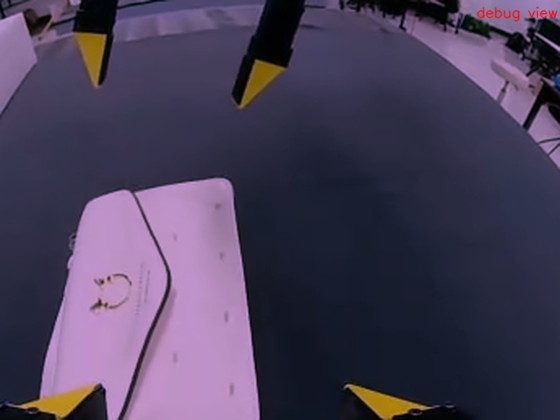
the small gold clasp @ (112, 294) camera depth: 20.0 cm
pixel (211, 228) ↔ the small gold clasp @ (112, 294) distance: 8.6 cm
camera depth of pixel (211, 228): 24.8 cm
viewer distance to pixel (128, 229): 23.6 cm
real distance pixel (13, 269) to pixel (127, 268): 16.7 cm
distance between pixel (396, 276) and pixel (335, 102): 30.1 cm
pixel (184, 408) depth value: 15.9 cm
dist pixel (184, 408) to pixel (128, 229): 13.6 cm
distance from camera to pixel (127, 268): 21.3 cm
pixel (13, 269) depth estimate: 26.3 cm
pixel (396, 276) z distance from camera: 30.6 cm
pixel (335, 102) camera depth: 50.6 cm
